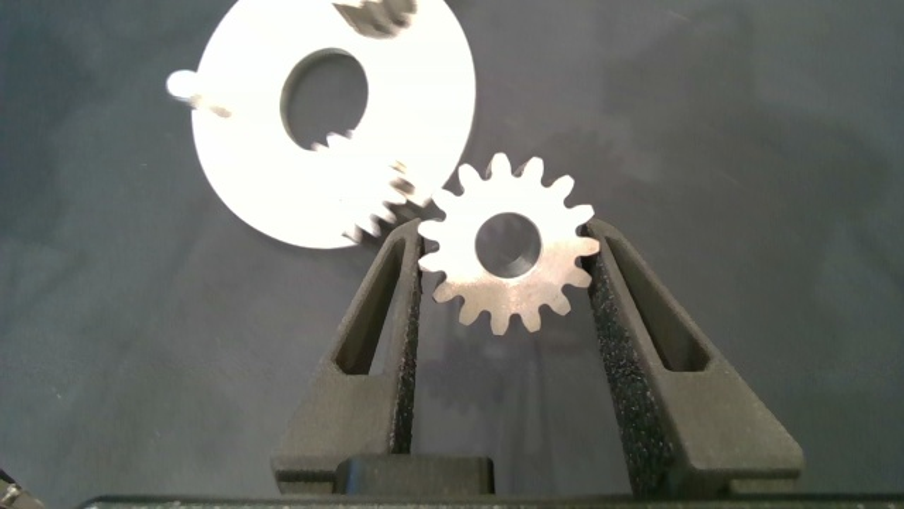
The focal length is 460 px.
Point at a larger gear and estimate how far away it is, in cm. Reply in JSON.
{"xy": [513, 192], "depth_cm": 10.4}
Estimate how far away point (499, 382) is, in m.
0.20
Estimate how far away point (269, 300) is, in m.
0.22
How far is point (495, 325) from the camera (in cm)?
10.6
